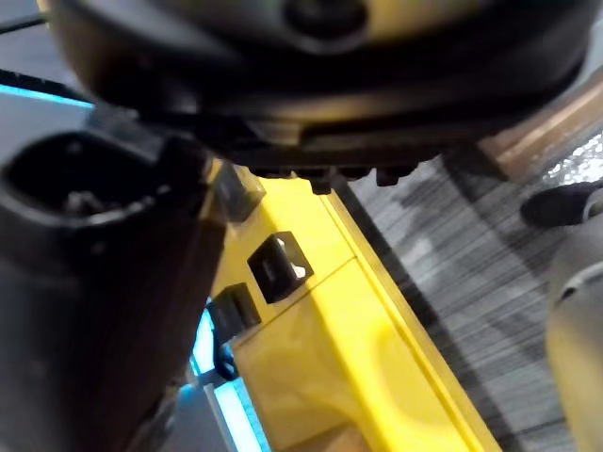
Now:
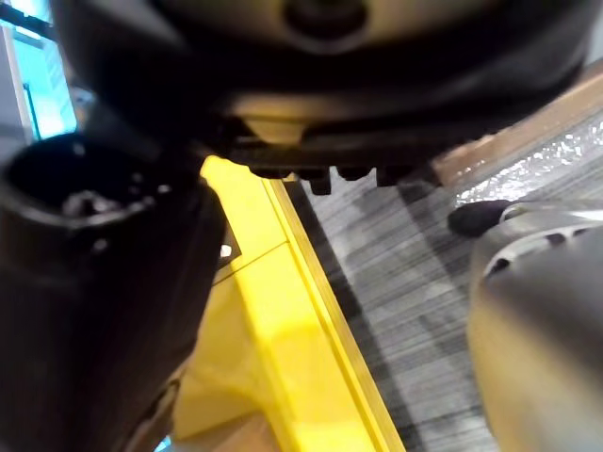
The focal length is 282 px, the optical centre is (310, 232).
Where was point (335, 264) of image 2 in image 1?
[403, 272]
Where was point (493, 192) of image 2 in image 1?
[568, 175]
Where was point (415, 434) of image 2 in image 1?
[515, 443]
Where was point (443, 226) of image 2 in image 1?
[515, 220]
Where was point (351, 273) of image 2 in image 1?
[421, 280]
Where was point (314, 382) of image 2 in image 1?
[401, 393]
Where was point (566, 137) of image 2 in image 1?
out of view
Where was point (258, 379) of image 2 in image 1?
[344, 392]
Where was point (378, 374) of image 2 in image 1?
[466, 382]
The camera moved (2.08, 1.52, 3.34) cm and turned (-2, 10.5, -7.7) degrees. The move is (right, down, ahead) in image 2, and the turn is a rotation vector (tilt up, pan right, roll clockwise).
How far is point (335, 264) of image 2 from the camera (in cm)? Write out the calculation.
Same point in image 1: (403, 272)
Lens distortion: small
With the camera's turn undone = (403, 272) rotated by (2, -10.5, 7.7) degrees = (343, 269)
Parallax in x = 343 - 335 = 8 px, too small to triangulate
Estimated depth ~ 70.1 cm
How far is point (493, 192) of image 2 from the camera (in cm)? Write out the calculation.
Same point in image 1: (568, 175)
Lens distortion: small
With the camera's turn undone = (568, 175) rotated by (2, -10.5, 7.7) degrees = (492, 200)
Parallax in y = 200 - 192 = 8 px, too small to triangulate
Estimated depth ~ 54.7 cm
